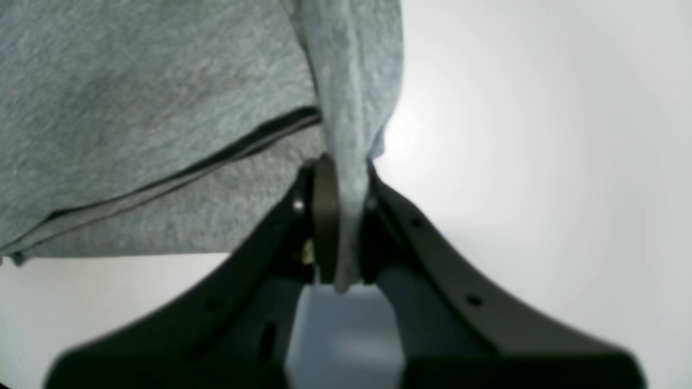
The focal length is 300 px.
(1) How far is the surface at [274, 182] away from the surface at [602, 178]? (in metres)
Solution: Going straight from the surface at [274, 182] to the surface at [602, 178] covers 0.13 metres.
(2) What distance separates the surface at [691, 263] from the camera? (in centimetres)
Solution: The distance from the camera to the surface at [691, 263] is 12 centimetres.
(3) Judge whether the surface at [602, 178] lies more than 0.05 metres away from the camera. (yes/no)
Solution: yes
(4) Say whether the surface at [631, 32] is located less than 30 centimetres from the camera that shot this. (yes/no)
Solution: yes
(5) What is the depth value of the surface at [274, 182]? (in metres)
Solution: The surface at [274, 182] sits 0.12 metres from the camera.
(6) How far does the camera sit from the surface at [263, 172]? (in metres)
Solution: Along the camera's viewing axis, the surface at [263, 172] is 0.12 metres out.
